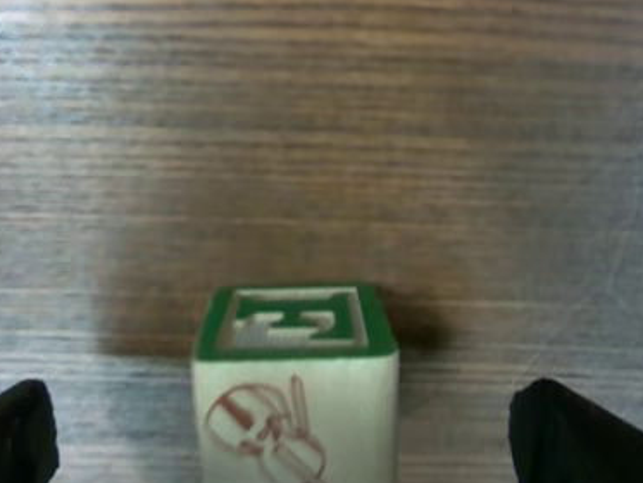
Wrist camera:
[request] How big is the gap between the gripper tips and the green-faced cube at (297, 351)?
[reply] Approximately 1.9 centimeters.
